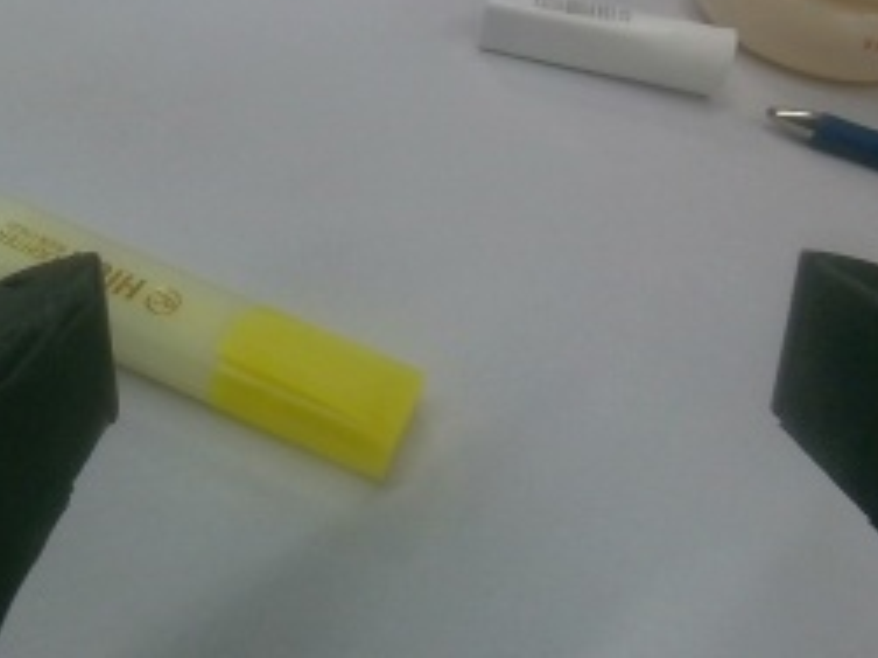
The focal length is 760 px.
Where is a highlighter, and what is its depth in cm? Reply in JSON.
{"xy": [169, 327], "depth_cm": 16.0}
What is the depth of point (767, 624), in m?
0.142
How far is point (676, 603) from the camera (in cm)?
14.3
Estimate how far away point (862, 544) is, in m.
0.157
